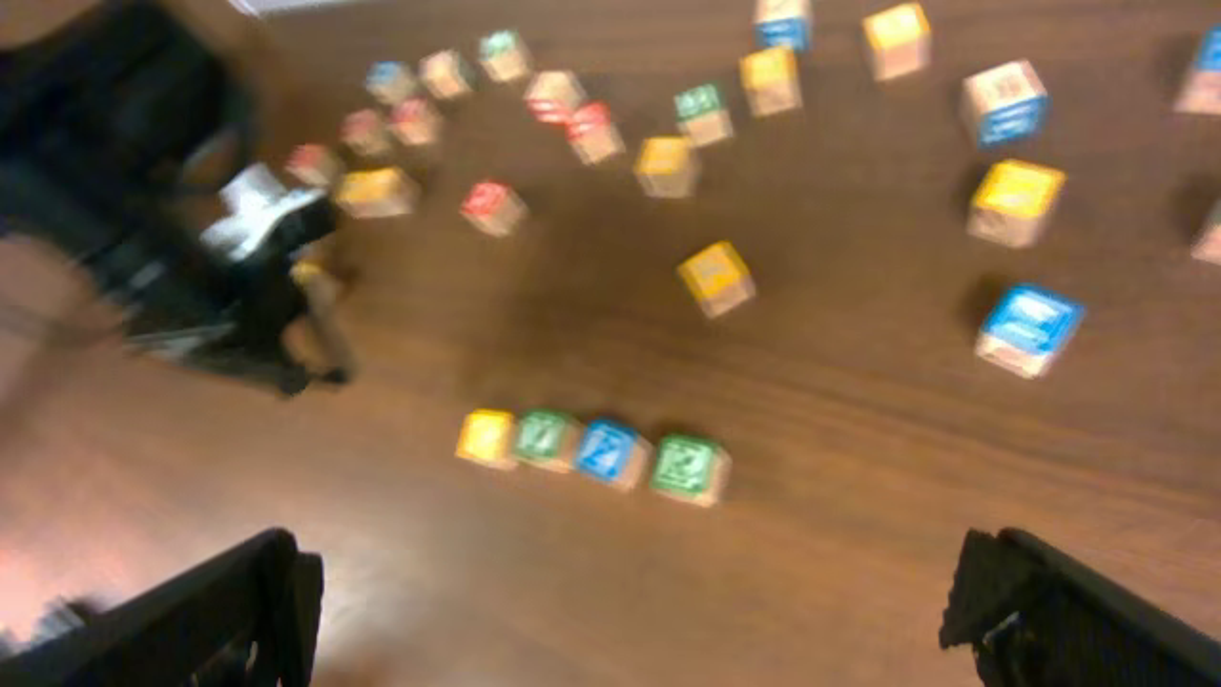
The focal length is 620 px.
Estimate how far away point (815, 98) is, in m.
0.47
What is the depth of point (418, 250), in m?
0.57
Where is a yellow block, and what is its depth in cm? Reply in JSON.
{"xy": [1019, 187], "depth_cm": 34.7}
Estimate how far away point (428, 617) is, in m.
0.41
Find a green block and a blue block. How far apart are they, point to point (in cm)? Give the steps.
Green block: at (683, 470), depth ≈ 34.9 cm
Blue block: at (607, 441), depth ≈ 37.5 cm
Gap across the image ≈ 4.5 cm
Depth gap = 37.5 - 34.9 = 2.6 cm
Total distance = √(gap across the image² + depth gap²) = √(4.5² + 2.6²) = 5.2 cm
